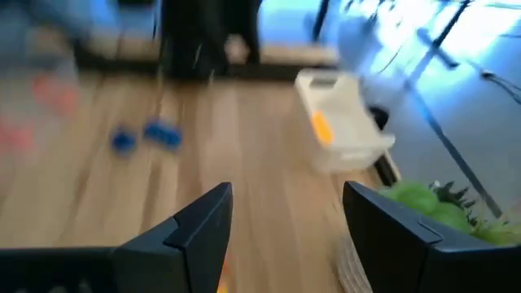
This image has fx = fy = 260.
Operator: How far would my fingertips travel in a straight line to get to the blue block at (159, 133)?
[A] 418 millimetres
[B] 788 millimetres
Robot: [A] 418 millimetres
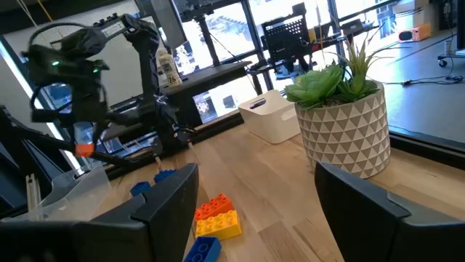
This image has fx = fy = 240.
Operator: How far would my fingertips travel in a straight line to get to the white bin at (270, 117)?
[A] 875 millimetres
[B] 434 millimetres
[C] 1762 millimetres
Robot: [B] 434 millimetres
